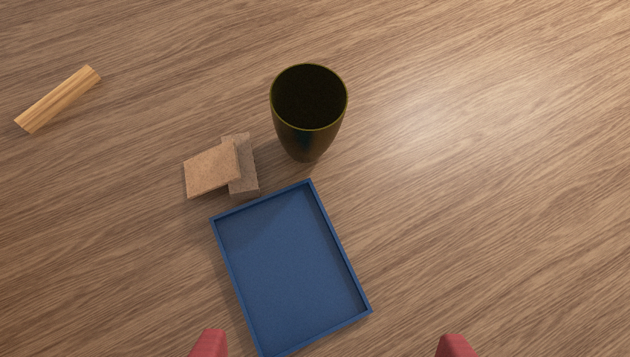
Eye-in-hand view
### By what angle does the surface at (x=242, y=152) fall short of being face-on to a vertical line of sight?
0 degrees.

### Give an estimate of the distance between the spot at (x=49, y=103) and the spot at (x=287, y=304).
38.4 cm.

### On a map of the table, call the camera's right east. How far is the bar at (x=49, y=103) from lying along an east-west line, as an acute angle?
51 degrees.

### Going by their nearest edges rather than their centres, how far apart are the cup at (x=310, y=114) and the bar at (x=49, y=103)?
25.6 cm.

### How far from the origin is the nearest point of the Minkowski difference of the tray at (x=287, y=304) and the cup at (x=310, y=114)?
2.0 cm.

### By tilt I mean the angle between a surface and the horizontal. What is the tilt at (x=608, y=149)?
0 degrees.

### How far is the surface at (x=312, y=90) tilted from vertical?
5 degrees.

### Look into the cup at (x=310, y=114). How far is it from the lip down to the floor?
10.9 cm.

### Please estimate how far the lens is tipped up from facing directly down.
21 degrees.

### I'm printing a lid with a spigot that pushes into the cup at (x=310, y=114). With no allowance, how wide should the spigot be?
7.6 cm.

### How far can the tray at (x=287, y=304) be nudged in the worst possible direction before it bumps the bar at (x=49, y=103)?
24.8 cm.

